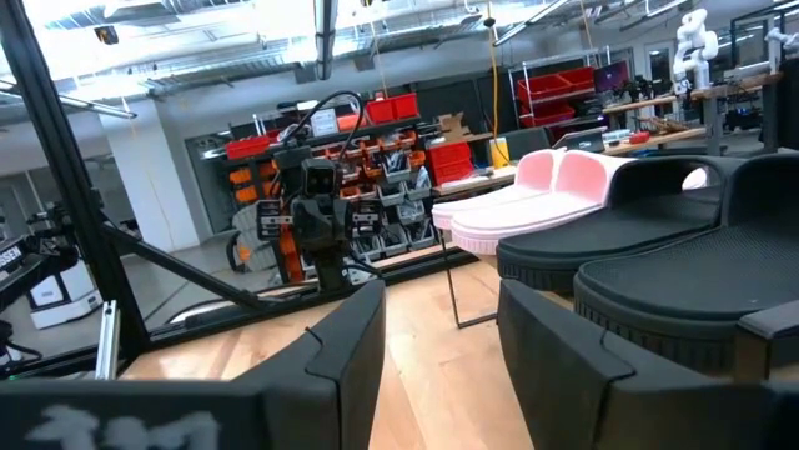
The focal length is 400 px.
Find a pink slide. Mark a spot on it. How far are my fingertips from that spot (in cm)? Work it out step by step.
Where the fingertips would meet: pixel (440, 297), depth ≈ 10.9 cm
Pink slide: pixel (539, 213), depth ≈ 36.9 cm
Forward = object depth − fingertip depth = 36.9 − 10.9 = 26.0 cm
Right of the fingertips ≈ 11.6 cm
Down from the fingertips ≈ -3.2 cm
Straight-line distance = √(forward² + right² + down²) = √(26.0² + 11.6² + (-3.2)²) = 28.6 cm
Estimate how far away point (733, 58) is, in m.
3.622
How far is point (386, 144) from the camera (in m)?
2.431
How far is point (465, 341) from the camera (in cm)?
52.5
